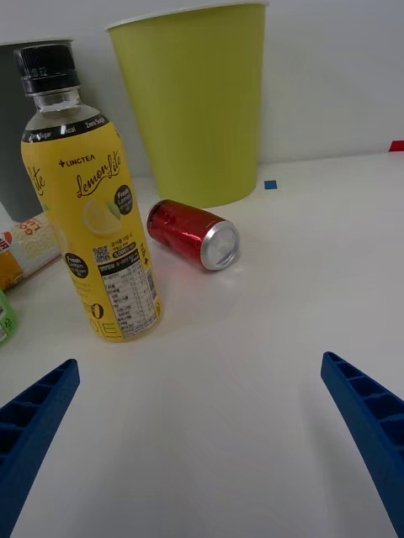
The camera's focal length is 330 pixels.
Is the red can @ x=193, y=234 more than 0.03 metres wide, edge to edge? yes
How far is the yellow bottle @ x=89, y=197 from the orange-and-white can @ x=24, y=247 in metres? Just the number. 0.197
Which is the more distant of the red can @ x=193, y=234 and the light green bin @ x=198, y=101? light green bin
